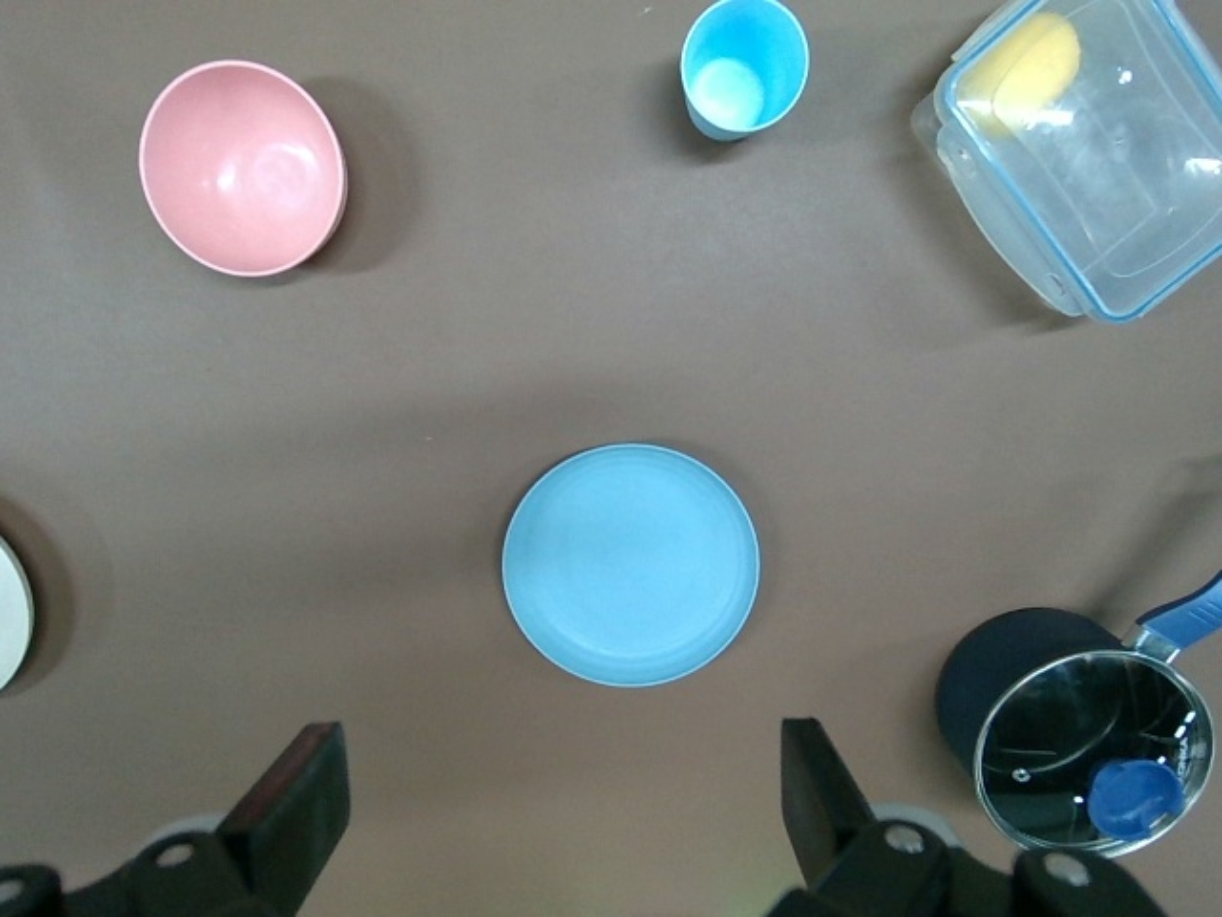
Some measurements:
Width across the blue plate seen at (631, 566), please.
Looks like 204 millimetres.
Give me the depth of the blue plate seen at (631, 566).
I'd say 593 millimetres.
